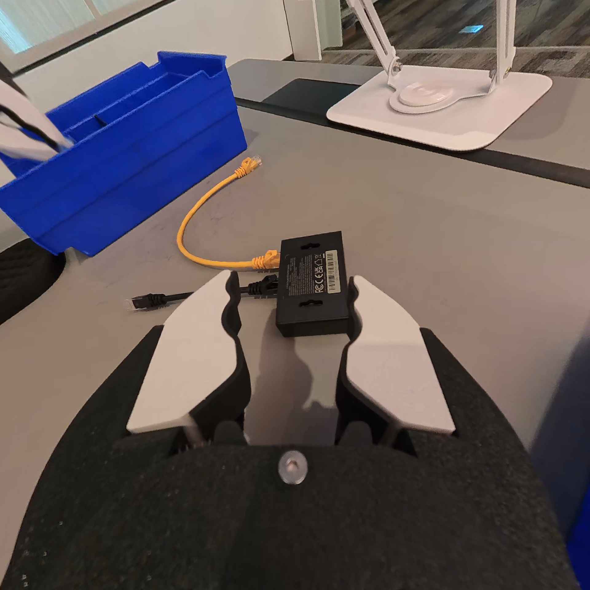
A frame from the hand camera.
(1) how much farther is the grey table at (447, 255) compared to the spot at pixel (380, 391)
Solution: Approx. 0.131 m.
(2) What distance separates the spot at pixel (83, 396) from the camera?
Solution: Approx. 0.208 m.
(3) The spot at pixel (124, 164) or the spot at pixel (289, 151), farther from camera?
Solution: The spot at pixel (289, 151).
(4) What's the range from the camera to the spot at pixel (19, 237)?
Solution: Approx. 0.393 m.
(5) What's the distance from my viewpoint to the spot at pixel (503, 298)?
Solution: Approx. 0.171 m.
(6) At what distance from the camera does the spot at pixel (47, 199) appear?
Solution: Approx. 0.253 m.
